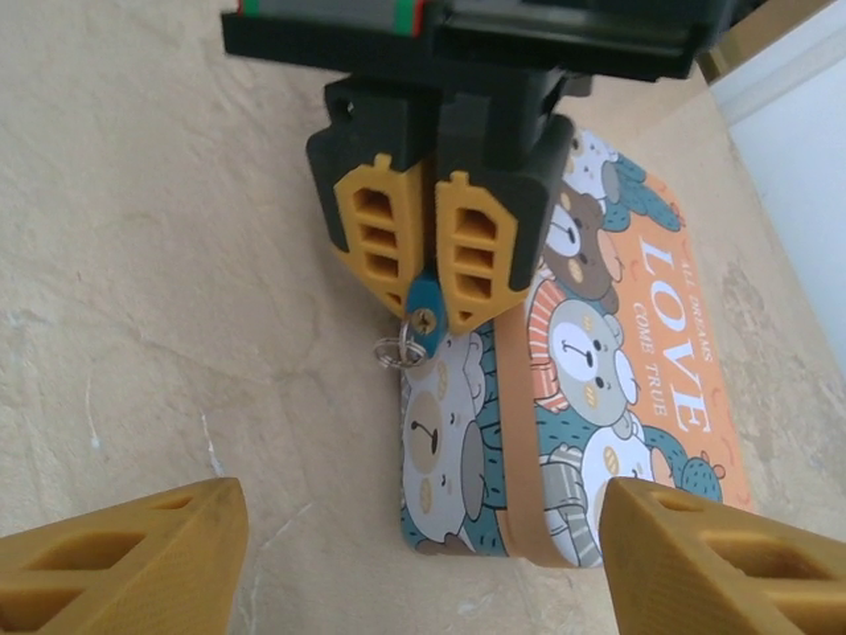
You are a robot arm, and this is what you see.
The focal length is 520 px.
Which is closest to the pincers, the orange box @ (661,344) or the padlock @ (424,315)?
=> the padlock
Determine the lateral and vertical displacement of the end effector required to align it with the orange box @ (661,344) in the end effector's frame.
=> right: 9.5 cm, down: 3.2 cm
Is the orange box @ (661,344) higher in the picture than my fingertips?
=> yes
